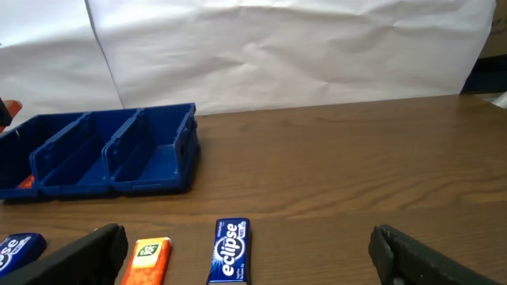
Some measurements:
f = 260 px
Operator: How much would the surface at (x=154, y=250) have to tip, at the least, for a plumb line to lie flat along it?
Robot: 88 deg.
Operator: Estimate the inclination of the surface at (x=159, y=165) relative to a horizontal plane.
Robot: 1 deg.
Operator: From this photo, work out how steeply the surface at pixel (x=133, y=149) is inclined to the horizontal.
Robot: 86 deg.
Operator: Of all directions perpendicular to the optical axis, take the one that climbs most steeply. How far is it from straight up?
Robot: 30 deg.
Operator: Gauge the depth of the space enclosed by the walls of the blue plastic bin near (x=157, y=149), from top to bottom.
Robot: 0.078 m.
